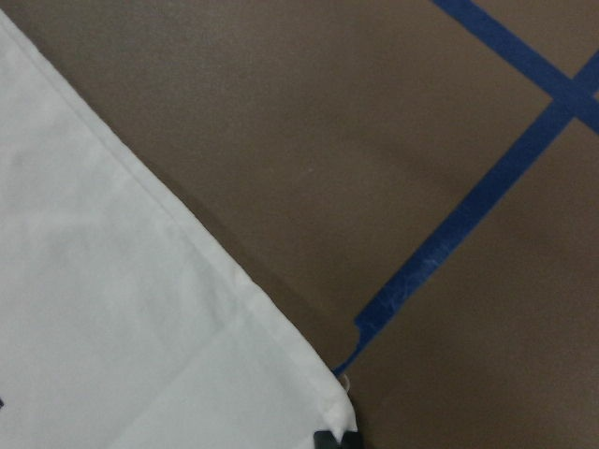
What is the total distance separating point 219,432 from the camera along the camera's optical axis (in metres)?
0.162

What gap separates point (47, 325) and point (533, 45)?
22.0 centimetres

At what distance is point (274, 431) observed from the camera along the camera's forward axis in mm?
160

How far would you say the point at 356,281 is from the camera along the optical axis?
0.164 meters

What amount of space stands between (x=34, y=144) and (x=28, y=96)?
0.069 ft

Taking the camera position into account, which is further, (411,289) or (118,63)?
(118,63)

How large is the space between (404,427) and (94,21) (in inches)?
8.15

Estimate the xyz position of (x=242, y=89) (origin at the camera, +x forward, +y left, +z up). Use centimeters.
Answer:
(17.6, 2.4, 5.4)

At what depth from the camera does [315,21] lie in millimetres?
176

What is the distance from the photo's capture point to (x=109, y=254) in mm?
172

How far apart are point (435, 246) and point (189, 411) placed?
0.112 m

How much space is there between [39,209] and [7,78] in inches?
2.36

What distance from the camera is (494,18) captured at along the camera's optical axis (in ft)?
0.556

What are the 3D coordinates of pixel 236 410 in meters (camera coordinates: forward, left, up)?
(0.162, 0.024, -0.070)

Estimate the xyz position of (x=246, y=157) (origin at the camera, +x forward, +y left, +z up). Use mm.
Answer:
(173, 22, 26)

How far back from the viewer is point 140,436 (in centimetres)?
16.5

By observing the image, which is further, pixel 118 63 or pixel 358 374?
pixel 118 63

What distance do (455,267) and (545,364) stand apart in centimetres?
4.6

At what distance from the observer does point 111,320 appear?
170mm

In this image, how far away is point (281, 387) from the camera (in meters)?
0.161
